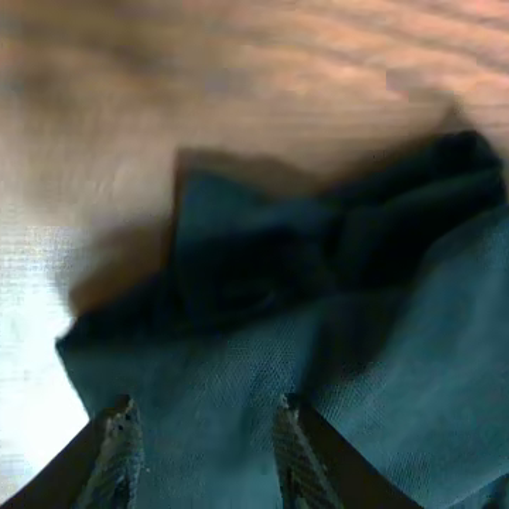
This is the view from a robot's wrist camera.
gap fingertips the black garment @ (431, 340): 0.106 m
